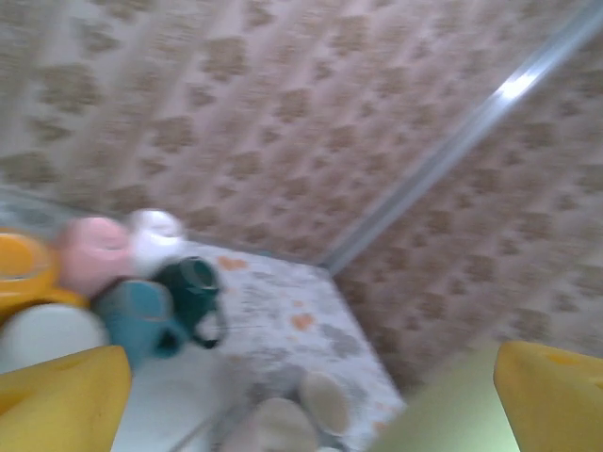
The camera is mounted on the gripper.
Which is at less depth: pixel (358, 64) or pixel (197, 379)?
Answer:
pixel (197, 379)
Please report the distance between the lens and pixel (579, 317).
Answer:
Its depth is about 65.4 centimetres.
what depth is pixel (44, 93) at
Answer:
The camera is 42.9 centimetres from pixel (44, 93).
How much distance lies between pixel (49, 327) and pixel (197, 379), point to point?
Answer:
Best guess: 22.2 centimetres.
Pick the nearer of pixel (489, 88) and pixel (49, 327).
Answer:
Should be pixel (49, 327).
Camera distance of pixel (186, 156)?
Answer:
Roughly 58.1 centimetres from the viewpoint.
